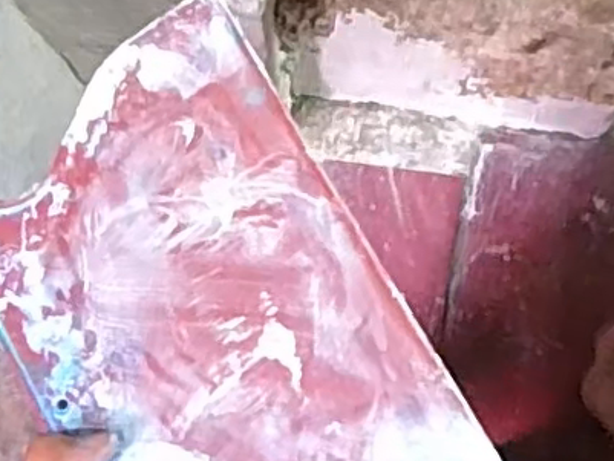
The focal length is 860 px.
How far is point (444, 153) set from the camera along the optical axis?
33.42 inches

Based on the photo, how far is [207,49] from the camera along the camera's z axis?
33.2 centimetres

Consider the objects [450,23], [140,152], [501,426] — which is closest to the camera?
[140,152]

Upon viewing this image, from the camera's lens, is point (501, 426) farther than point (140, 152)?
Yes

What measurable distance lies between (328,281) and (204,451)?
7.8 cm

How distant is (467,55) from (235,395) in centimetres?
46.8

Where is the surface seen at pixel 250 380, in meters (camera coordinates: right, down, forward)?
(-0.022, 0.056, 0.313)

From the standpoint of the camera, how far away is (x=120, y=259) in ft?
1.068

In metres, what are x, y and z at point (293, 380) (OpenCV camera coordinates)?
(-0.006, 0.055, 0.311)

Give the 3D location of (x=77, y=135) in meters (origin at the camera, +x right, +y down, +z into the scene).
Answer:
(-0.091, -0.036, 0.335)

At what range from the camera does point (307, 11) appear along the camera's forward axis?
66.6 cm

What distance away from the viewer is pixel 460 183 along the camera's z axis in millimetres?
841

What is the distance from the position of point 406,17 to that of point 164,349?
16.19 inches

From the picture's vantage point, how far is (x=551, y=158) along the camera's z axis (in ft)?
2.785

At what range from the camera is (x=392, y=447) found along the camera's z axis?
302 mm

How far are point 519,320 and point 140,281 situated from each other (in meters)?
0.554

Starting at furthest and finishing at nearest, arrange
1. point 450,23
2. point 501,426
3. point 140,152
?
point 501,426 → point 450,23 → point 140,152

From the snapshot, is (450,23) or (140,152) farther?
(450,23)

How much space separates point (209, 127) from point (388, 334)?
102 millimetres

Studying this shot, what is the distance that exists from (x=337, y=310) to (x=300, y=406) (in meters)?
0.037

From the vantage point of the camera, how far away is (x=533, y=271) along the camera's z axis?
2.684 feet

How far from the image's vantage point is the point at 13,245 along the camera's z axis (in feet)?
1.098

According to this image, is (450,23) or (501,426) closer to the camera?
(450,23)
